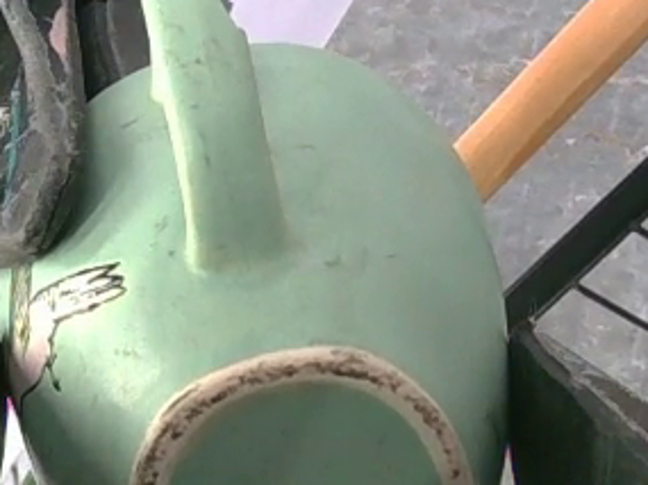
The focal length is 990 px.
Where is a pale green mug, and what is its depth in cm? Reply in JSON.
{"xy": [251, 324], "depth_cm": 11.0}
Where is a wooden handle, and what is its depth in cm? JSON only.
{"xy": [546, 96], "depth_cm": 27.0}
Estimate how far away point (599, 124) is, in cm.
52.7
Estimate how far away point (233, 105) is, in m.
0.115
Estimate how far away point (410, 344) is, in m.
0.113
